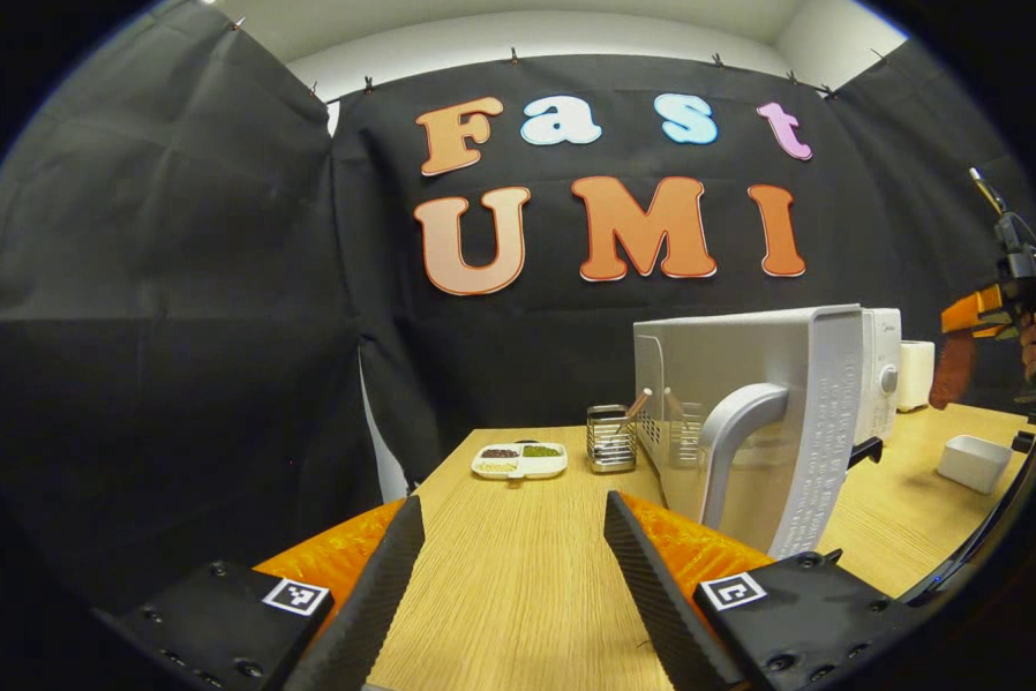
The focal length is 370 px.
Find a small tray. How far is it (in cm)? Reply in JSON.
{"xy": [527, 466], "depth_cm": 57.8}
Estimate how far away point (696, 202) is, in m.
0.828
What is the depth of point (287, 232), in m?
0.794
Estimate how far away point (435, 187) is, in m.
0.956
